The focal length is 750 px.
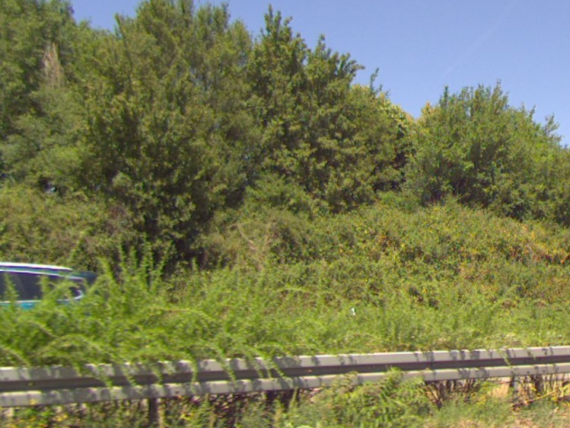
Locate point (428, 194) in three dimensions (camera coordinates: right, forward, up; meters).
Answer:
(7.69, 39.81, 1.05)

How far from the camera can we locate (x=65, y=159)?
98.5 feet

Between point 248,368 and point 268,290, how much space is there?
2.27ft

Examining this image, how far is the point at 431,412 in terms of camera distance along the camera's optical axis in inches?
277

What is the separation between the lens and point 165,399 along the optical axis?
22.9ft

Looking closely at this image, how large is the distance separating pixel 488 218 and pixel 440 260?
4723mm

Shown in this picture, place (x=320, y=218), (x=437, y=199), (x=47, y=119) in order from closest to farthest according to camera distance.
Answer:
1. (x=47, y=119)
2. (x=320, y=218)
3. (x=437, y=199)

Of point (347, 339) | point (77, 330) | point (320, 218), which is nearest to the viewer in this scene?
point (77, 330)

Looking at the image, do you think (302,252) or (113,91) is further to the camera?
(302,252)

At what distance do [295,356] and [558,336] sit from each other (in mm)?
3050

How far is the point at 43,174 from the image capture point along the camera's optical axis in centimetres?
3104

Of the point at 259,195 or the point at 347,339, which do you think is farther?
the point at 259,195

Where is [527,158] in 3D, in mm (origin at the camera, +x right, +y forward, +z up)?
(13420, 40392, 3073)

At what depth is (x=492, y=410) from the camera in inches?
277

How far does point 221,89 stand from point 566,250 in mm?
18787

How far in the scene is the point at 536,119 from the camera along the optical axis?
148ft

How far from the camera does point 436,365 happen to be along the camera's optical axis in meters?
7.55

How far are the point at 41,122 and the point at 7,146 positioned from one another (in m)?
1.78

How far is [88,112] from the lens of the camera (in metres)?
29.3

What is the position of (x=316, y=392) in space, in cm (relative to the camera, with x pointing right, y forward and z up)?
(30, 697, -159)

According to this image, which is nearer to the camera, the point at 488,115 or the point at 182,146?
the point at 182,146

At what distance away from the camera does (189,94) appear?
3029cm

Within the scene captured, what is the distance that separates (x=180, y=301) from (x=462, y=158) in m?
33.2
